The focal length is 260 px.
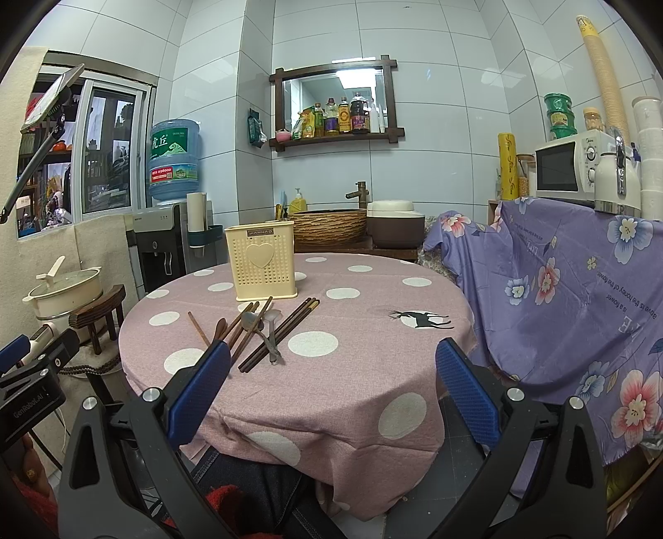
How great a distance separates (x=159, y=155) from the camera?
2.850ft

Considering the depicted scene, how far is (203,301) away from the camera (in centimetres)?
52.0

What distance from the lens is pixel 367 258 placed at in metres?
0.853

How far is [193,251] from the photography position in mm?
1020

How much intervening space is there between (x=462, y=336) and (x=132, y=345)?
1.768 feet

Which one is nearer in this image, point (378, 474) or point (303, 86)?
point (378, 474)

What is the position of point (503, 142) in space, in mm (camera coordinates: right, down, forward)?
(860, -632, 953)

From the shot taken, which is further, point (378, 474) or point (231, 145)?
point (231, 145)

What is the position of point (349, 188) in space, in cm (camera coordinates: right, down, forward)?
(9.6, -45.2, 139.1)

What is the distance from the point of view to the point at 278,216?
1433mm

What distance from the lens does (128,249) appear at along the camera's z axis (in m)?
0.949

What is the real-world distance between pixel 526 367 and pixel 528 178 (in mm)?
881

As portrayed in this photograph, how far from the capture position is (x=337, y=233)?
1.054 m

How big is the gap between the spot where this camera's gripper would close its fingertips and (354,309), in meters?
0.336

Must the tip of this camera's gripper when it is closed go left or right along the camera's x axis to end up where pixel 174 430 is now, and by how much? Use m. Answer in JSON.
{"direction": "left", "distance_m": 0.051}

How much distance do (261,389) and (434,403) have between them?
0.699 feet

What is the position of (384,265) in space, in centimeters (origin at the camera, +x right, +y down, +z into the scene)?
(15.5, -0.8, 75.0)

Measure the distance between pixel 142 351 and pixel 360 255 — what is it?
72.8 cm

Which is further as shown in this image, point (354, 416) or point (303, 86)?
point (303, 86)

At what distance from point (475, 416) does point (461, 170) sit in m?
1.476

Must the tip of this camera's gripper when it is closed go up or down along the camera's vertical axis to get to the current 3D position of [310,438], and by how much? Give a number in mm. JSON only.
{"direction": "down", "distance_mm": 137}

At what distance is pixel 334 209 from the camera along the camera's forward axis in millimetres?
1438

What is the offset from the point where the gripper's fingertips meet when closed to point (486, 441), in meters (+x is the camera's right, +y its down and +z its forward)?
(0.049, 0.020, -0.072)

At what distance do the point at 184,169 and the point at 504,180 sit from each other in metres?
1.538

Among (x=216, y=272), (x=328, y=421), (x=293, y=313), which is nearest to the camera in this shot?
(x=328, y=421)

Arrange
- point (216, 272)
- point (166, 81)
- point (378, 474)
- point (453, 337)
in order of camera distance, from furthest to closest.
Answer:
point (166, 81) > point (216, 272) > point (453, 337) > point (378, 474)

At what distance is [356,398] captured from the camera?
24.0 centimetres
